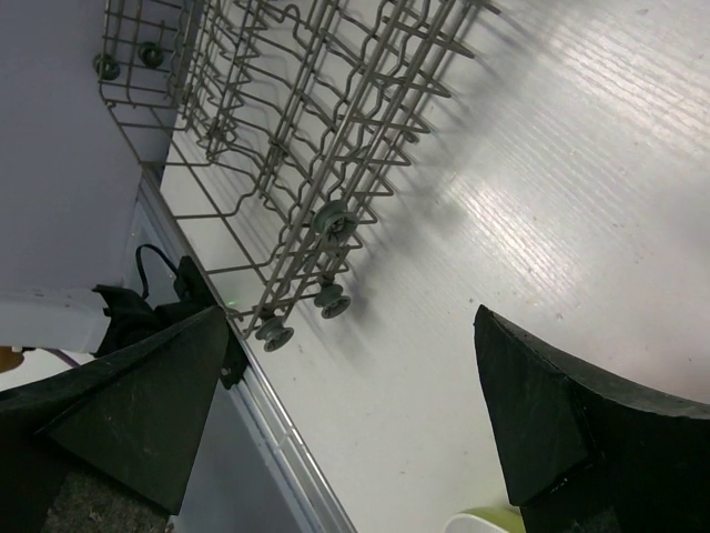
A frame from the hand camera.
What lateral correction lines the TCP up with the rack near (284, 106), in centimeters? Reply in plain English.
Laterally, the rack near (284, 106) lies away from the gripper tips by 7.9 centimeters left.
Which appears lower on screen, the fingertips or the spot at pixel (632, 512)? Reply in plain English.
The spot at pixel (632, 512) is lower in the image.
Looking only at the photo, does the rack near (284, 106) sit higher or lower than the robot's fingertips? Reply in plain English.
The rack near (284, 106) is higher in the photo.
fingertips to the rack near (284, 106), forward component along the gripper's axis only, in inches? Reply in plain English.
In the pointing direction, the distance still to close between the jaws and the rack near (284, 106) is 12.9 inches.
